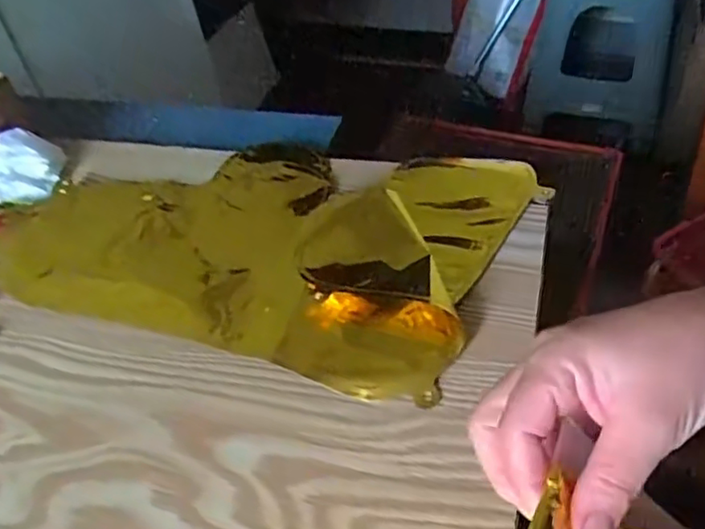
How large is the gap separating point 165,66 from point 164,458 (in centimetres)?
34.4

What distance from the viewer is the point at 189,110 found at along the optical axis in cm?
59.9

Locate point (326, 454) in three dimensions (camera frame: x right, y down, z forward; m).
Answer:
(-0.014, 0.107, 0.357)

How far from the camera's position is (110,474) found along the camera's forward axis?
0.368 metres

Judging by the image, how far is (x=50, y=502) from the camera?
36.1 cm

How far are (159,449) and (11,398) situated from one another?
0.377 feet

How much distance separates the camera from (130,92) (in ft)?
1.918

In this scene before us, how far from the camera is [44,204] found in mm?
549

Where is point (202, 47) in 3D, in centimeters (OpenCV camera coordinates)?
(-12.4, -18.0, 53.2)

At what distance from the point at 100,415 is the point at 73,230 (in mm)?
188

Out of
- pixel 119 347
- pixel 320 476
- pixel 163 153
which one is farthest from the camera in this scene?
pixel 163 153

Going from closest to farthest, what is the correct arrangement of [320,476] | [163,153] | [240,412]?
[320,476] → [240,412] → [163,153]

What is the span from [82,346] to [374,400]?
21.0 cm

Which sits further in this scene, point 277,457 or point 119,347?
point 119,347

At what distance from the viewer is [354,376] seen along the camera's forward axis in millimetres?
388

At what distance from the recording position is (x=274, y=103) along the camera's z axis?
57.3cm

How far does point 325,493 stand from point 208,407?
3.82 inches

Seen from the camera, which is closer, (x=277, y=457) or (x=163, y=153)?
(x=277, y=457)

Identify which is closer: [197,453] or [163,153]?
[197,453]

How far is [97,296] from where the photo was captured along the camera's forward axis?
0.483 metres

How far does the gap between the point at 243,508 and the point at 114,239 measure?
0.871 ft

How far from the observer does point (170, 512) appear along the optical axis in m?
0.345

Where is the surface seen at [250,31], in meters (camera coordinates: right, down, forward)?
(-0.080, -0.184, 0.504)
